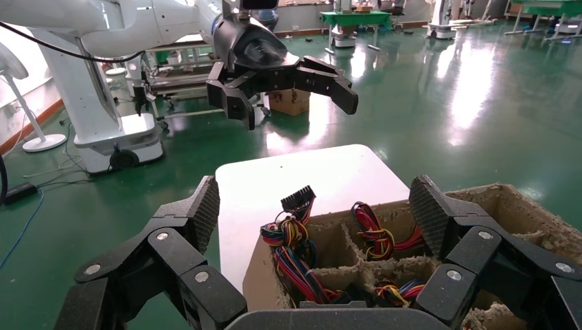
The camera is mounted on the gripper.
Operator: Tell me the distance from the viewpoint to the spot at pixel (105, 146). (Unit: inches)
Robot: Estimated at 81.0 in.
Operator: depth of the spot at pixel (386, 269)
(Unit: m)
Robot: About 0.380 m.
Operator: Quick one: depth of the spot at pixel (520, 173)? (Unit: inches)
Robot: I'd say 85.1 in.
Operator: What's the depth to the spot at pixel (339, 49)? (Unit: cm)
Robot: Roughly 547.4 cm from the viewpoint.
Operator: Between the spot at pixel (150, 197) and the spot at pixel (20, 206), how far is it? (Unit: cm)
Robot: roughly 87.2 cm
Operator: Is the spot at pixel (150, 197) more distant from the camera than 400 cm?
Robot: No
